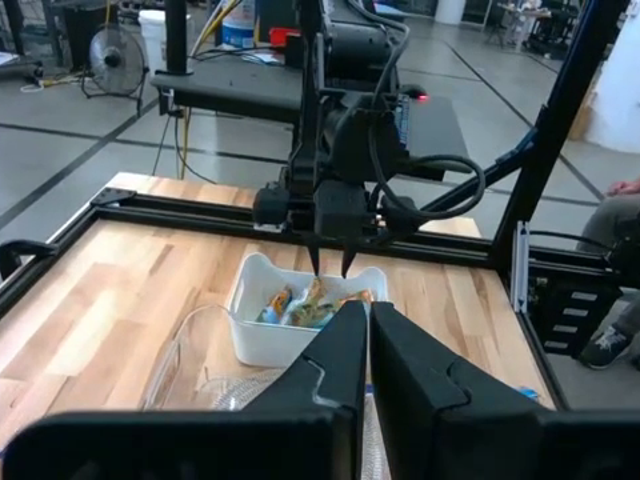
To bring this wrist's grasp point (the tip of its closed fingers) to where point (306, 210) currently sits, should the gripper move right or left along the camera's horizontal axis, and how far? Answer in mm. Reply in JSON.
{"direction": "left", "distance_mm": 28}

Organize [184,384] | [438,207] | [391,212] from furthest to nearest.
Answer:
[438,207] > [184,384] > [391,212]

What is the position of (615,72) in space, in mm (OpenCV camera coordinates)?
(2464, -1396, 3532)

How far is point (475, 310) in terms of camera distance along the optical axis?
2.222 ft

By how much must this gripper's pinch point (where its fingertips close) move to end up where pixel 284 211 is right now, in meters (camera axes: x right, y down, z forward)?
(-0.051, -0.052, 0.372)

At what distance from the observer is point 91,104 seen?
3.497m

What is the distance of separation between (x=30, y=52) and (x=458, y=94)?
411.9cm

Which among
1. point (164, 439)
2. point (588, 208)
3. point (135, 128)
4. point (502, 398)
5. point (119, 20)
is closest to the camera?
point (164, 439)

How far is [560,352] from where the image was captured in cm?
86.6

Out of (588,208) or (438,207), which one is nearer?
(438,207)

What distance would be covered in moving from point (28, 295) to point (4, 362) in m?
0.117

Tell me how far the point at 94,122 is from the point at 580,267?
11.149 feet

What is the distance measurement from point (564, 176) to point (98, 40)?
3754mm

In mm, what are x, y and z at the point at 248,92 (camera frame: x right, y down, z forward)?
(-162, -336, 991)

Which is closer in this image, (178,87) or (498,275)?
(498,275)

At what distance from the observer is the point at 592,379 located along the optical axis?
5.398 ft

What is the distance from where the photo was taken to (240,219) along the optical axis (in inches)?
31.80

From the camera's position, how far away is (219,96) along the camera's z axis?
0.995m

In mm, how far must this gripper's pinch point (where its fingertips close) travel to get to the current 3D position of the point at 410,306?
581

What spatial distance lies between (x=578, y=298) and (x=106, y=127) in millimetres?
3274

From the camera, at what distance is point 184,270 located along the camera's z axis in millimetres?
681

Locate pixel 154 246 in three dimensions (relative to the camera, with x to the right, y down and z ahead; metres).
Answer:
(-0.275, 0.010, 0.720)

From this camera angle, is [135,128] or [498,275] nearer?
[498,275]

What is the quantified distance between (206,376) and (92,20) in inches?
165.10

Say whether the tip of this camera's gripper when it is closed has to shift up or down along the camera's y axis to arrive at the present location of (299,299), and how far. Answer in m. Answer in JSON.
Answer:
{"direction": "down", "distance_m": 0.060}

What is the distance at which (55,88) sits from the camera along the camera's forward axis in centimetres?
369.9

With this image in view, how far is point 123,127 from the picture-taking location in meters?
3.206
